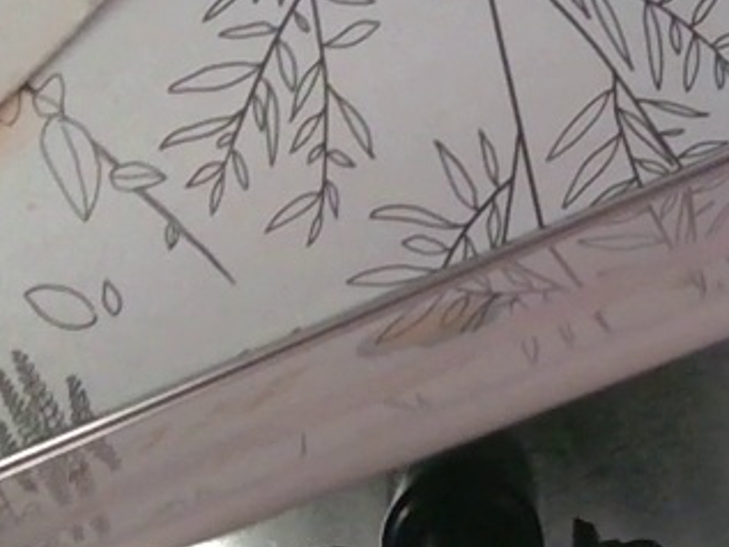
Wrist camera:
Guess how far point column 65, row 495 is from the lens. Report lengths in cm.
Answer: 12.0 cm
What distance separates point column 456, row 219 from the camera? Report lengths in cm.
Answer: 11.2 cm
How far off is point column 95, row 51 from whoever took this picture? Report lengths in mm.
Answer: 115 mm
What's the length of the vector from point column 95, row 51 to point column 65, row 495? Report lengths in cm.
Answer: 5.1 cm
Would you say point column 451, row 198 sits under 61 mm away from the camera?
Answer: No
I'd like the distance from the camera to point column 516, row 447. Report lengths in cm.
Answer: 10.9 cm
